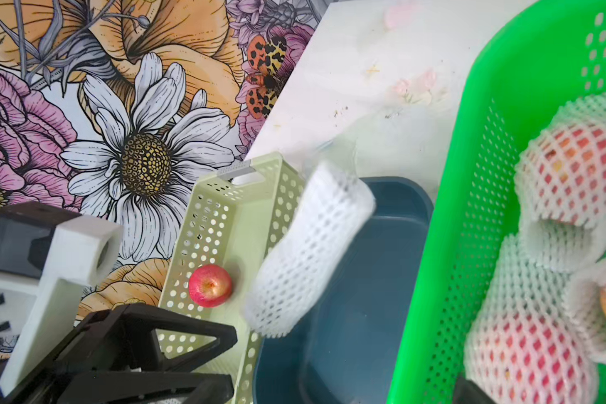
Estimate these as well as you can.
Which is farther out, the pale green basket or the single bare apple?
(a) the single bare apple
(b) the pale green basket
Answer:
(b)
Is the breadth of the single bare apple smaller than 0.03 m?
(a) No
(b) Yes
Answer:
(a)
